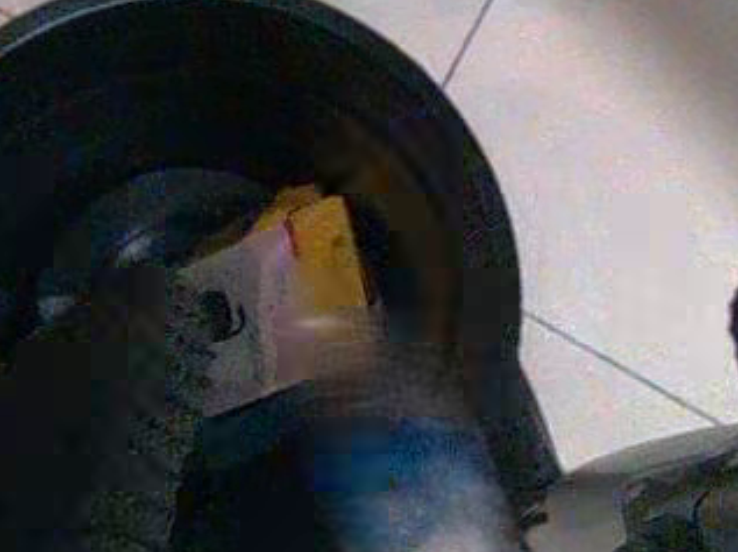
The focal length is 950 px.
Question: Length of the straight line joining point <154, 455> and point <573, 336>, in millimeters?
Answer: 556 mm

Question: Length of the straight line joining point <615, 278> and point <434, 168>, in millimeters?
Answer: 261 mm

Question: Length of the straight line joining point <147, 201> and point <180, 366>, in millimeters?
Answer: 459 mm

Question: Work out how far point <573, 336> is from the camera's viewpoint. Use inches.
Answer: 24.3 in

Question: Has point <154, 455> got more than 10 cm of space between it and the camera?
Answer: no

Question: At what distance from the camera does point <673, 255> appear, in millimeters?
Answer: 643 mm

